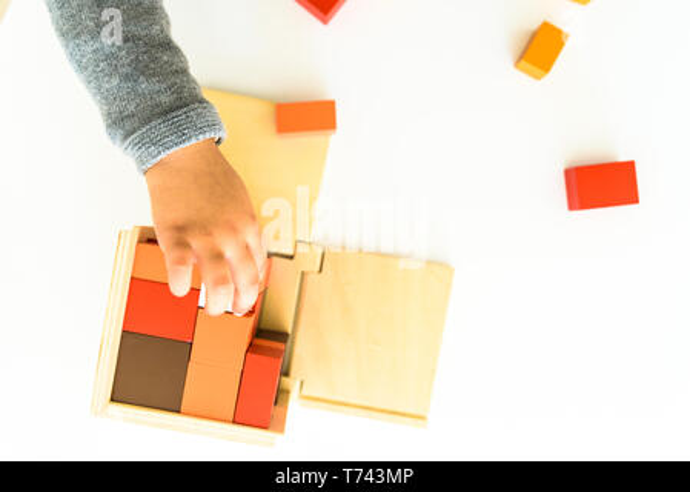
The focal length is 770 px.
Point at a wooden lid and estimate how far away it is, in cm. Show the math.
Position in the image: (371, 334)
Endpoints: (351, 409), (392, 257)
Span in pixels = √((392 − 351)² + (409 − 257)²) = 157 px
Actual span ≈ 11.0 cm
Distance from the camera = focal length × actual span ÷ span in pixels = 770 × 11.0 ÷ 157 = 53.9 cm
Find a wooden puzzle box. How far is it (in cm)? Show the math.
Position in the image: (286, 328)
Endpoints: (102, 343), (449, 291)
Span in pixels = √((449 − 102)² + (343 − 291)²) = 351 px
Actual span ≈ 24.1 cm
Distance from the camera = focal length × actual span ÷ span in pixels = 770 × 24.1 ÷ 351 = 52.9 cm
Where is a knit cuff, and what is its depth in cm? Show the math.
Position in the image: (174, 134)
Endpoints: (128, 154), (218, 116)
Span in pixels = √((218 − 128)² + (154 − 116)²) = 98 px
Actual span ≈ 5.5 cm
Distance from the camera = focal length × actual span ÷ span in pixels = 770 × 5.5 ÷ 98 = 43.2 cm
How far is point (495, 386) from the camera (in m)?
0.549
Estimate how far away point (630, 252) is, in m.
0.548
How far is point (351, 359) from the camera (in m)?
0.536
